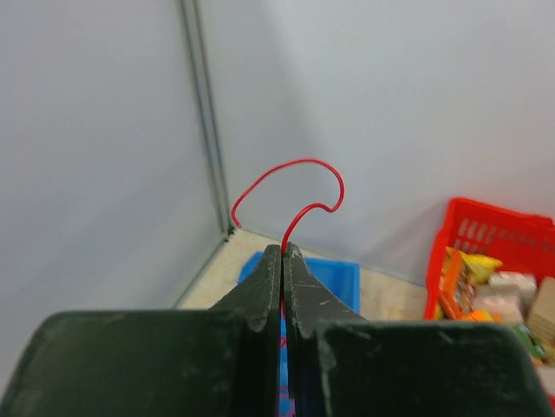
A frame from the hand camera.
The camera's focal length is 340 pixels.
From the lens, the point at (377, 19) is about 473 mm away.
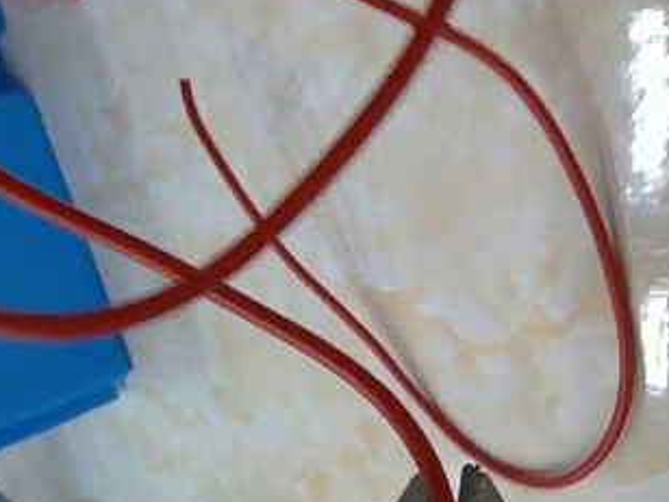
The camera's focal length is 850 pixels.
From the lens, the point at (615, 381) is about 188 mm away.
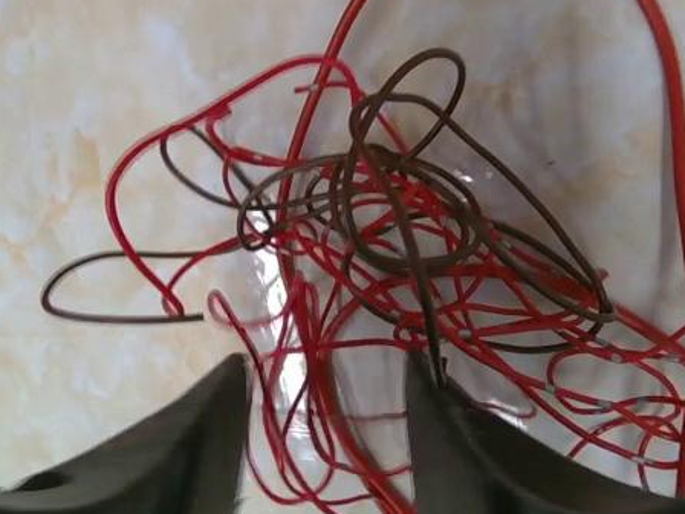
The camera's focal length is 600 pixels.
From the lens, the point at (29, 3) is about 202 mm away.
